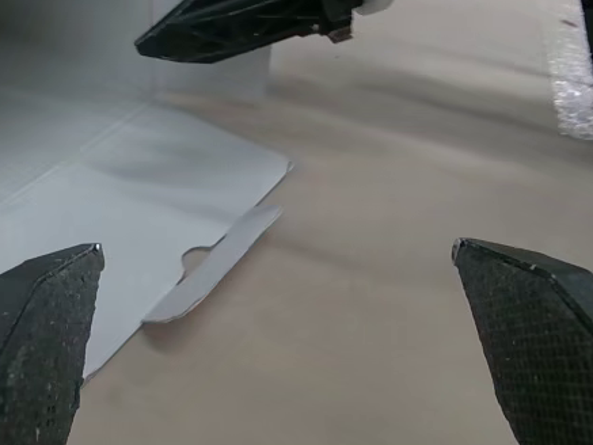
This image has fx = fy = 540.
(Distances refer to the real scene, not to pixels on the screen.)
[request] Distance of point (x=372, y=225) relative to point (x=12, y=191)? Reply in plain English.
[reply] From point (x=12, y=191) to point (x=372, y=225) it is 15.4 centimeters.
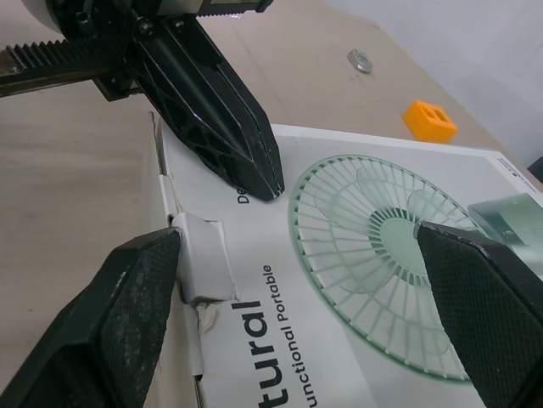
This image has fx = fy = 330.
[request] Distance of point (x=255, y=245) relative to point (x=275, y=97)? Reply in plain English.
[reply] From point (x=275, y=97) to point (x=255, y=245) it is 26.5 centimeters.
